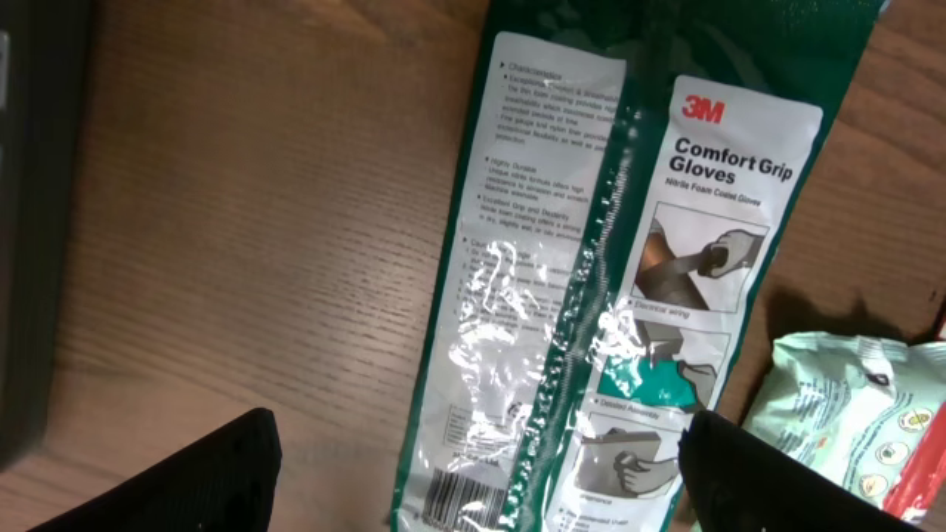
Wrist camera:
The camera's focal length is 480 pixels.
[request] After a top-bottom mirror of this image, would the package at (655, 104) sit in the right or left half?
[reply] right
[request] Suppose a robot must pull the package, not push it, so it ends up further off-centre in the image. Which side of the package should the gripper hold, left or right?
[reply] right
